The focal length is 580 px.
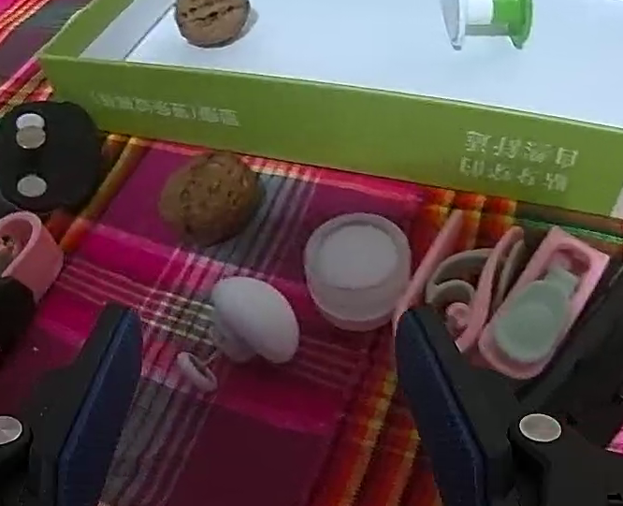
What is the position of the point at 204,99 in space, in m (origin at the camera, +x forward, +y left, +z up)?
(0.179, 0.034, 0.049)

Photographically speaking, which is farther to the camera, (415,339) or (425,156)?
(425,156)

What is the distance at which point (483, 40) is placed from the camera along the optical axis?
22.1 cm

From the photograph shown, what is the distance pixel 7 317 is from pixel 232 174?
0.08 metres

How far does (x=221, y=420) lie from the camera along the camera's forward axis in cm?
14.1

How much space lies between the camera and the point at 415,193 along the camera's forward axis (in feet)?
0.59

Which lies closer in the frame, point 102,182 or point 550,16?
point 102,182

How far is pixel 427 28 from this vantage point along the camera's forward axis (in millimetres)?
229

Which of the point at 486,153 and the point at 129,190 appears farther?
the point at 129,190

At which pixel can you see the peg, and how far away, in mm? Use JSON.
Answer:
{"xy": [254, 308], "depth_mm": 136}

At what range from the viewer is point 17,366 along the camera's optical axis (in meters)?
0.15

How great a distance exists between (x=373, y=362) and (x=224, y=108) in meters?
0.09

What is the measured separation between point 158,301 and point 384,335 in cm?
6.5

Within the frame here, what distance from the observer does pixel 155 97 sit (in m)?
0.18

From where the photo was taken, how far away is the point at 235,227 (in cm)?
16.5

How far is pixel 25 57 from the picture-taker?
25.5cm

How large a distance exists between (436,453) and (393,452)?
0.126 feet

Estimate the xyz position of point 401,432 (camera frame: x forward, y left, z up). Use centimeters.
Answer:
(13.5, -2.2, -4.4)
